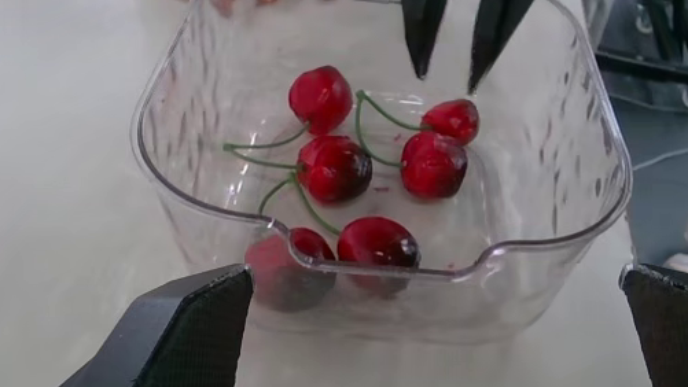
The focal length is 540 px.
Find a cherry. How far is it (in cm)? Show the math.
Location: (320, 96)
Edges: (302, 73), (339, 122)
Apparent size = sqrt((339 - 302)^2 + (122 - 73)^2) = 61 px
True size ≈ 2.7 cm
Distance = focal length * true size / apparent size = 540 * 2.7 / 61 = 23.9 cm
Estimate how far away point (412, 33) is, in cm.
19.3
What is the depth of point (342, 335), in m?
0.197
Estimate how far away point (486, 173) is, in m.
0.260
